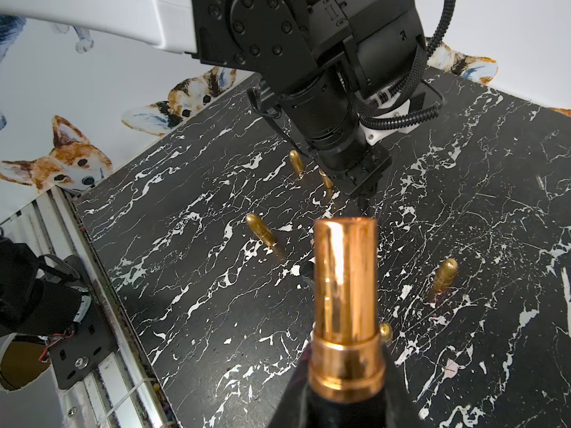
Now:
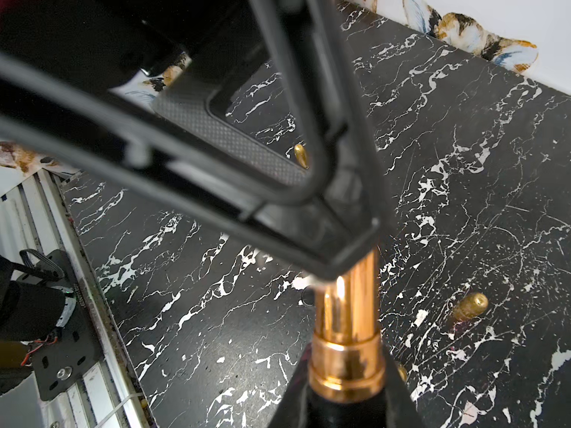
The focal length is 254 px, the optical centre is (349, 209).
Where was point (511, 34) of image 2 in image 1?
[473, 54]
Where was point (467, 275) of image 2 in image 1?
[444, 253]
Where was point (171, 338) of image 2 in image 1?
[181, 326]
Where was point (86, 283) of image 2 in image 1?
[99, 284]
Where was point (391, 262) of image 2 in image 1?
[378, 247]
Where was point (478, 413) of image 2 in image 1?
[458, 367]
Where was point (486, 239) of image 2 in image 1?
[460, 222]
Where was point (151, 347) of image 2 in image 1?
[163, 335]
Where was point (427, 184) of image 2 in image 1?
[408, 180]
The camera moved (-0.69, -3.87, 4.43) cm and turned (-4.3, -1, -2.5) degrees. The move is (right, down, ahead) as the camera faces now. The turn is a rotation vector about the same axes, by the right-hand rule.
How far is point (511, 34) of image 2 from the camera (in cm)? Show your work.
In image 1: (473, 54)
Lens distortion: small, but non-square pixels can throw off triangulation
Estimated depth ≈ 44.4 cm
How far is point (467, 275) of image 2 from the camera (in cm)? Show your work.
In image 1: (444, 253)
Lens distortion: small
With the camera's turn undone = (444, 253) rotated by (4.3, 1, 2.5) degrees = (446, 238)
Disparity in y = 238 - 275 = -37 px
Pixels from centre = 238 - 209 = 29 px
Depth = (focal length × move down - pixels from centre × move ahead) / disparity = (254 × (-3.87) - 29 × 4.43) / (-37) = (-982.98 - 128.47) / (-37) = -1111.45 / (-37) = 30.0 cm
